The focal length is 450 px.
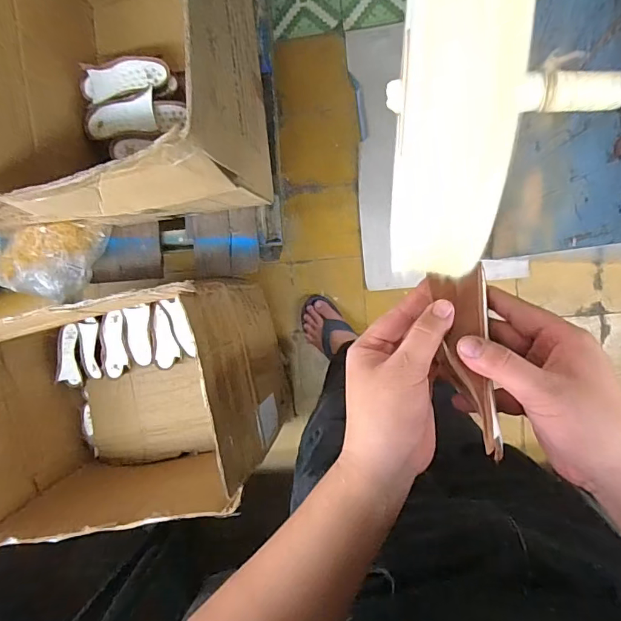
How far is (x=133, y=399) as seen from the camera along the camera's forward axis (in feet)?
4.273

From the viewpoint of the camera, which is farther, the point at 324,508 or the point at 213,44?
the point at 213,44

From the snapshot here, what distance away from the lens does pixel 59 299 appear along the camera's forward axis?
1.025 metres

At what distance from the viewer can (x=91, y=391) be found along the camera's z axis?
133.9 centimetres

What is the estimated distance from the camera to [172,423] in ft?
4.261

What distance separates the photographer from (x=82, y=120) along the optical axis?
3.123 ft

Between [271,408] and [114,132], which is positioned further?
[271,408]

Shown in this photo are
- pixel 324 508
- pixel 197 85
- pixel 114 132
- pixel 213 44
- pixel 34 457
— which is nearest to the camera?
pixel 324 508

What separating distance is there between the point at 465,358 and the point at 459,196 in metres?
0.124

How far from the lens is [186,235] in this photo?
1064 millimetres

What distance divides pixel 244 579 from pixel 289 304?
1012mm

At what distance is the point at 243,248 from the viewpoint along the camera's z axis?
39.93 inches

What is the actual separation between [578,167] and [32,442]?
4.518 feet

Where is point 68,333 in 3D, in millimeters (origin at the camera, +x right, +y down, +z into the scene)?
(-707, 66, 1309)

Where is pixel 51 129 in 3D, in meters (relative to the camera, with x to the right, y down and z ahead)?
(-0.504, -0.352, 0.875)

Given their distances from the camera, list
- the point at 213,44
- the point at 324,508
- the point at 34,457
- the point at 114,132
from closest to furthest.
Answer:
the point at 324,508
the point at 213,44
the point at 114,132
the point at 34,457

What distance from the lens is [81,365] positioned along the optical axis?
4.264 feet

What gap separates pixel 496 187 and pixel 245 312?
856 mm

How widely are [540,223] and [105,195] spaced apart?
0.781 metres

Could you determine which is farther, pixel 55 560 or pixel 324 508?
pixel 55 560

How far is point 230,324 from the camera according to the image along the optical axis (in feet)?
3.232

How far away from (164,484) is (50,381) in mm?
455

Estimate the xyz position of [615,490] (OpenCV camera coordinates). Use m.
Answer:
(0.206, 0.122, 0.303)
